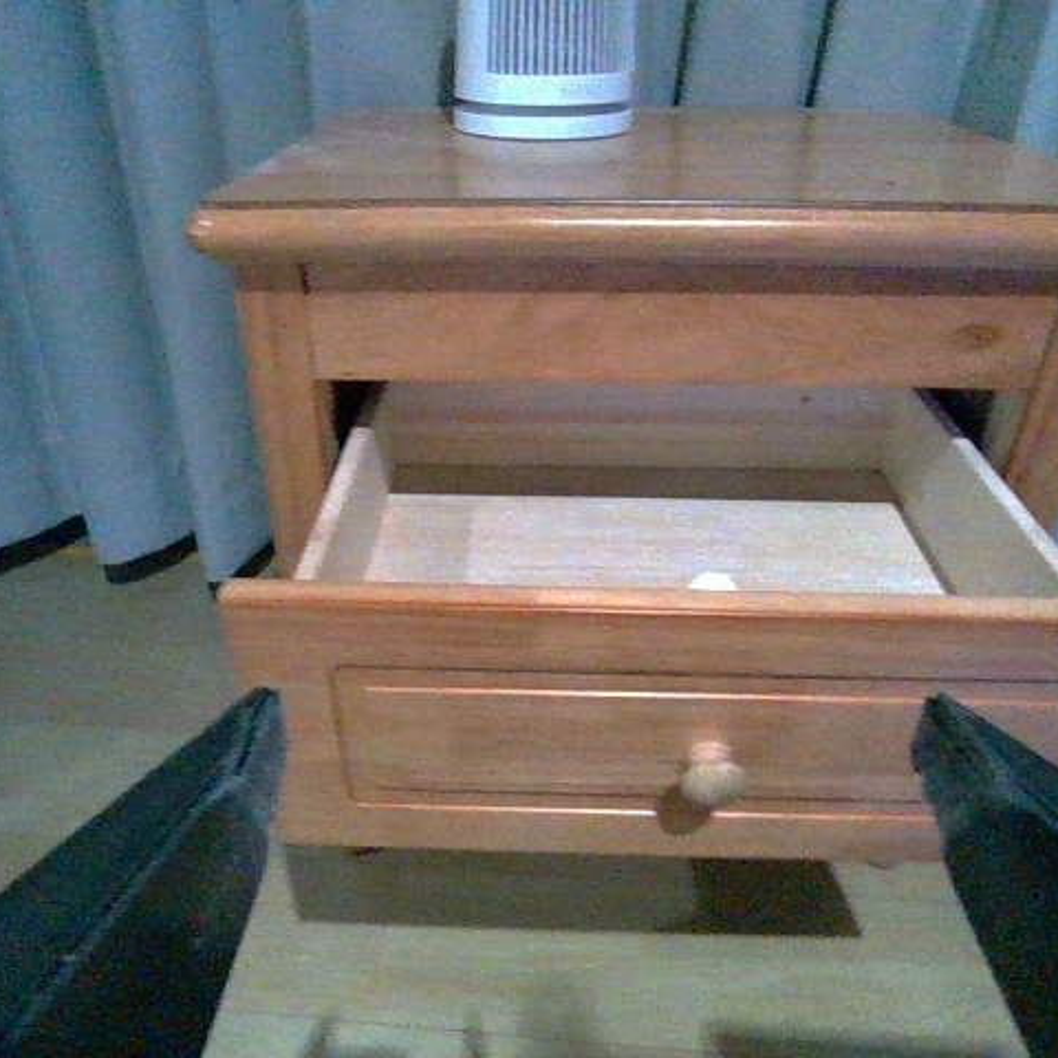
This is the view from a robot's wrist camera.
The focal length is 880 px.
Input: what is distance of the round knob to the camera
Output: around 13.7 inches
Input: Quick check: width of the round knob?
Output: around 1.0 inches
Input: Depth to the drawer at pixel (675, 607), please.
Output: around 12.8 inches
